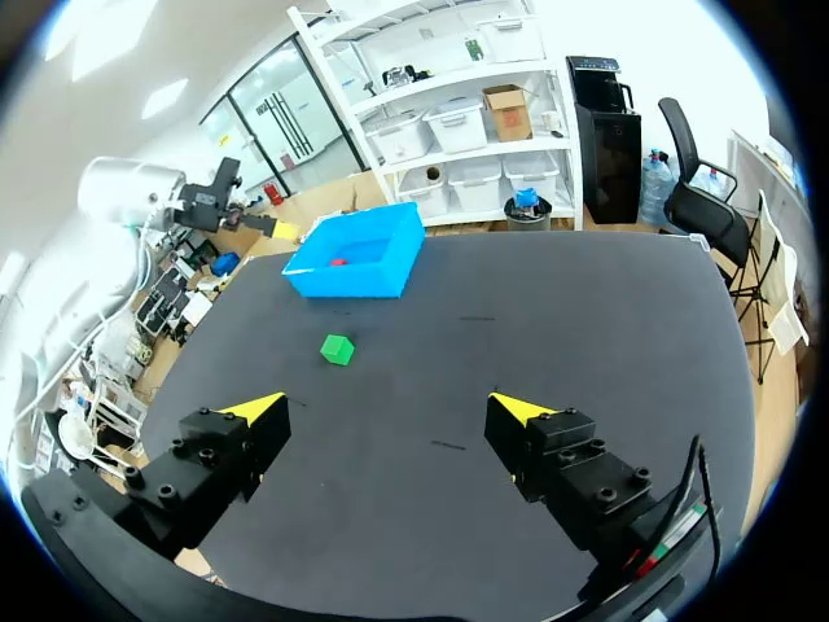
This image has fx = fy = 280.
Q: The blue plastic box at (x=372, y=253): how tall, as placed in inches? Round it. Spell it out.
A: Three inches
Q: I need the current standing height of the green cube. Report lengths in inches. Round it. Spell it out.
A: One inch
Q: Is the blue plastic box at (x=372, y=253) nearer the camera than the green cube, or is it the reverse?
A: The green cube
